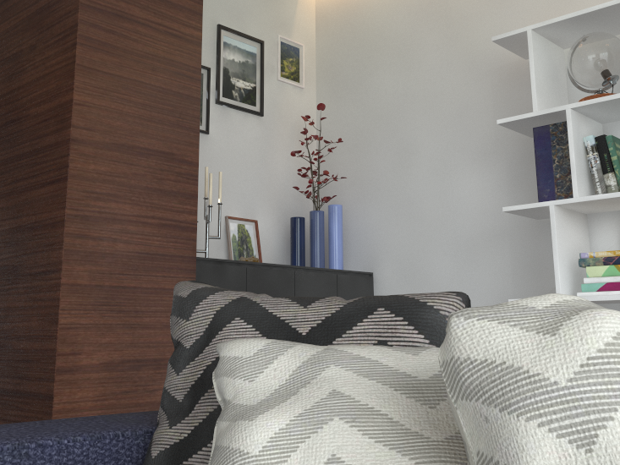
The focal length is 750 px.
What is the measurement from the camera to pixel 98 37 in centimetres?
263

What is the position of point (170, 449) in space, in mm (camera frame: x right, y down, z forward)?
(-163, 252, 899)

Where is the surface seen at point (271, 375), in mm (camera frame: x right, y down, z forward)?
(-40, 147, 789)

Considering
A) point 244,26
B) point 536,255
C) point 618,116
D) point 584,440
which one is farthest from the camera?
point 244,26

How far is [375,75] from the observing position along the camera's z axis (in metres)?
3.86

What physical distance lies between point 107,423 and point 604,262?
7.12 feet

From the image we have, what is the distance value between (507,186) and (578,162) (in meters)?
0.52

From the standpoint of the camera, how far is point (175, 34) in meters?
2.89

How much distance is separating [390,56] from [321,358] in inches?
127

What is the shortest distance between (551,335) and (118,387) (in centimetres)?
221

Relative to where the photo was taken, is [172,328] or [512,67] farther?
[512,67]

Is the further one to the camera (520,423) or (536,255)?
(536,255)

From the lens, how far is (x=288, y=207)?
12.8 ft

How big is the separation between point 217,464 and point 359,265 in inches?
123

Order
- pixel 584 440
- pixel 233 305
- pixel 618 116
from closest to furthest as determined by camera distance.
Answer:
pixel 584 440
pixel 233 305
pixel 618 116

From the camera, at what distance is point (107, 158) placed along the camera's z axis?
2617 mm

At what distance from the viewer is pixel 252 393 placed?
77 cm

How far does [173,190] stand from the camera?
2818mm

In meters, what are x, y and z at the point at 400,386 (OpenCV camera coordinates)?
(0.09, 0.15, 0.73)

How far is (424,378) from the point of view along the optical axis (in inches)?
29.4

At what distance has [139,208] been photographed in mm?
2697

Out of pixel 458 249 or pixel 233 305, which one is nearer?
pixel 233 305

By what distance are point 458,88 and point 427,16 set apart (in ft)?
1.45
